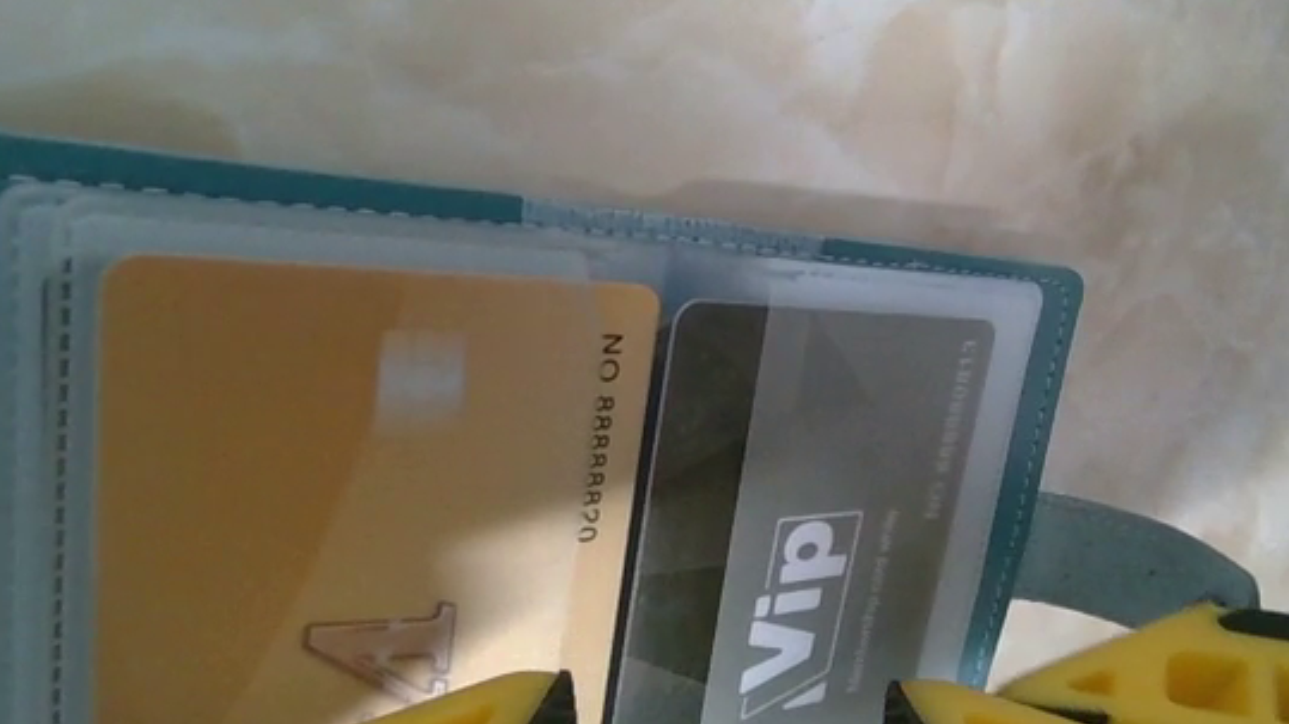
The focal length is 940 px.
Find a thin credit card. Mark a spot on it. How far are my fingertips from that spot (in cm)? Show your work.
Where the fingertips would meet: at (731, 721), depth ≈ 9.4 cm
Thin credit card: at (347, 488), depth ≈ 8.7 cm
Ahead = object depth - fingertip depth = 8.7 - 9.4 = -0.7 cm
Right of the fingertips ≈ -3.6 cm
Down from the fingertips ≈ -2.4 cm
Straight-line distance = √(ahead² + right² + down²) = √((-0.7)² + (-3.6)² + (-2.4)²) = 4.4 cm
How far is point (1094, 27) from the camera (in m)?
0.153
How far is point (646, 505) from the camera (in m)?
0.109
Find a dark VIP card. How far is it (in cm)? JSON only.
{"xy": [816, 428], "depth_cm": 12.0}
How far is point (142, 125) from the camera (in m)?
0.083
